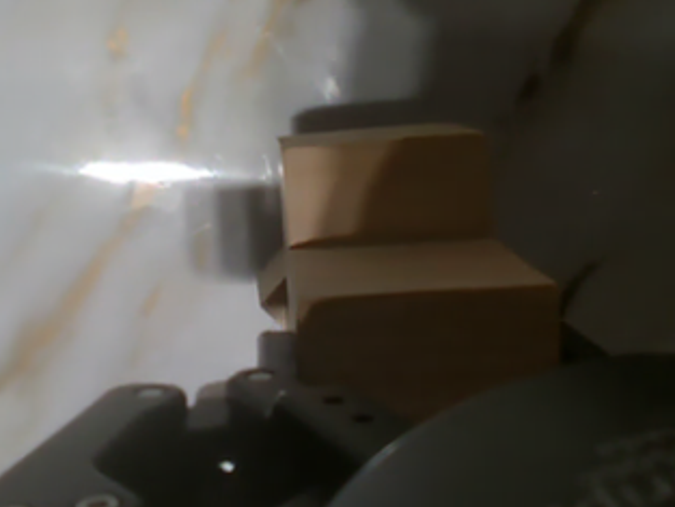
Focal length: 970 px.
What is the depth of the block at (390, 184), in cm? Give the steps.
Physical span ≈ 5.0 cm
Edge pixels: (282, 191), (489, 179)
Apparent span = √((489 − 282)² + (191 − 179)²) = 207 px
Depth = focal length × physical span / apparent span = 970 × 5.0 / 207 = 23.4 cm
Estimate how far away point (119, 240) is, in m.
0.334
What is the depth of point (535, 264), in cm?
33.5
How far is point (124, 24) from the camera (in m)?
0.331
